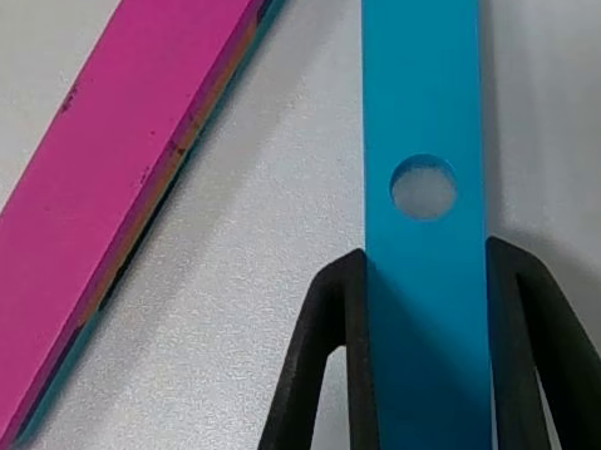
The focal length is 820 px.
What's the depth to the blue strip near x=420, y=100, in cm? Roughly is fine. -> 13 cm
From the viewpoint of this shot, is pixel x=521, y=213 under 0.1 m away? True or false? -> false
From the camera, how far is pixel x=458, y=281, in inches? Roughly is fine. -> 5 in
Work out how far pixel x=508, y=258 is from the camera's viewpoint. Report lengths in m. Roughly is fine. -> 0.12 m
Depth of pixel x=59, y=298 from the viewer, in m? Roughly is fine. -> 0.13 m
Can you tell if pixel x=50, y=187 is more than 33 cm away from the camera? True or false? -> false
